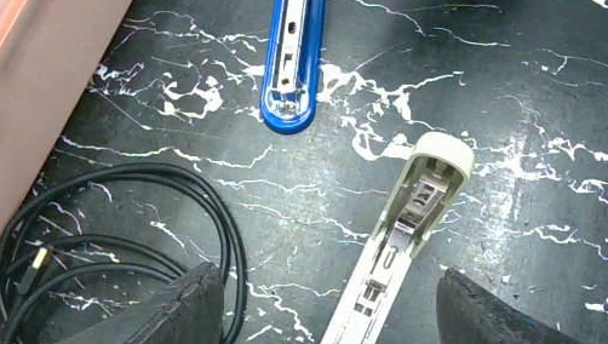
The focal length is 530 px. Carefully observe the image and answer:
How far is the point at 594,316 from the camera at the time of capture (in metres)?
0.31

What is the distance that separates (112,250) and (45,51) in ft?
0.41

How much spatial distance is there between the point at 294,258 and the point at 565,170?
0.612ft

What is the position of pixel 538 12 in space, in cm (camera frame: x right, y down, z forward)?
(16.4, -11.1, 36.3)

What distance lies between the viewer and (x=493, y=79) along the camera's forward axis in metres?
0.35

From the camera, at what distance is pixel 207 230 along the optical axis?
1.120 ft

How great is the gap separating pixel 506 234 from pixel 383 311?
0.314 feet

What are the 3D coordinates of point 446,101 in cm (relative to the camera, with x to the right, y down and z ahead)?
(9.6, -4.7, 35.2)

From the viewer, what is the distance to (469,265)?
0.33 metres

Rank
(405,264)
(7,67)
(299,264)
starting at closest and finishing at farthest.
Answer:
(7,67)
(405,264)
(299,264)

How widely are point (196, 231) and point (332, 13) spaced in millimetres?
176

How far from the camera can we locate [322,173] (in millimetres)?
346

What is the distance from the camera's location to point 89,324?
0.33 m

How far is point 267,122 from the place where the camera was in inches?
13.86

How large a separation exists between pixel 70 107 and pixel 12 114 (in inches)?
2.34

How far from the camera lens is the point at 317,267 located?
33.1 cm

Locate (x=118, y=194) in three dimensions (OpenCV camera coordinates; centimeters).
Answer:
(-12.2, 1.5, 35.2)

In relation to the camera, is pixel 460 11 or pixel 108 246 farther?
pixel 460 11

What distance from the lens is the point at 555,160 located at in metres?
0.34

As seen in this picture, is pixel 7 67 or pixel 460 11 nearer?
pixel 7 67

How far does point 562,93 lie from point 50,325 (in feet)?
1.21

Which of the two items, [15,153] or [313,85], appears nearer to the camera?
[15,153]

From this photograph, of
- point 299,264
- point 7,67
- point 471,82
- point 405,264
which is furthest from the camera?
point 471,82
